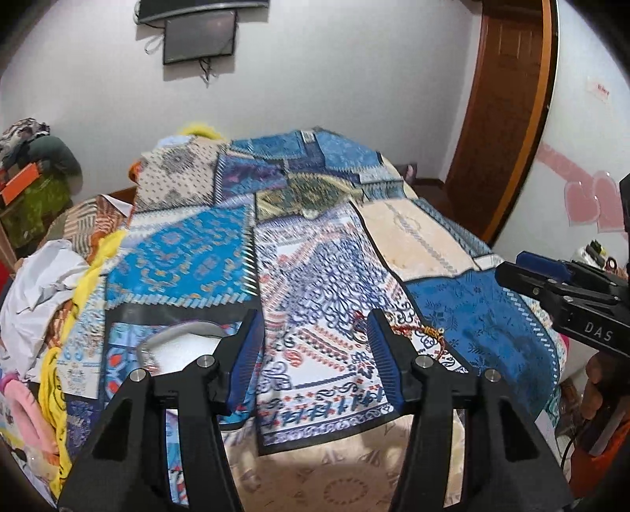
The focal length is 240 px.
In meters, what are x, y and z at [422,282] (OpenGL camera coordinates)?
(0.124, -0.033, -0.262)

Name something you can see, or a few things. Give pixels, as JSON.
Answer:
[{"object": "wooden door", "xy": [508, 118]}]

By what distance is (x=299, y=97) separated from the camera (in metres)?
1.264

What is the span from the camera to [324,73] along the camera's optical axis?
118.9 centimetres

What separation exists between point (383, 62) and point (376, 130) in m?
0.536

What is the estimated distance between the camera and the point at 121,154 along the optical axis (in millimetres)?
1036

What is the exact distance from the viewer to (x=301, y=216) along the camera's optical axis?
0.398 metres

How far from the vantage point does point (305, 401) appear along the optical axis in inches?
6.16

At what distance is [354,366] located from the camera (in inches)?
7.19

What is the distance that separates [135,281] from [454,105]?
241.1 centimetres

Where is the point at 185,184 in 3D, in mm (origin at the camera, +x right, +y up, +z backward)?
(-317, 170, -513)

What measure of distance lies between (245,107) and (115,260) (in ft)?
3.986

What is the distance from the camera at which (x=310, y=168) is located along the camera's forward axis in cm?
68.0

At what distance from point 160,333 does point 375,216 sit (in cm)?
36.0

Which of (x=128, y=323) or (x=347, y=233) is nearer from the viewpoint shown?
(x=128, y=323)

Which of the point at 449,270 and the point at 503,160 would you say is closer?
the point at 449,270

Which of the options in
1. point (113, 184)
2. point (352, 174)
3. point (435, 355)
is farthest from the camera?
point (113, 184)

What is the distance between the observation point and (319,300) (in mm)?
232
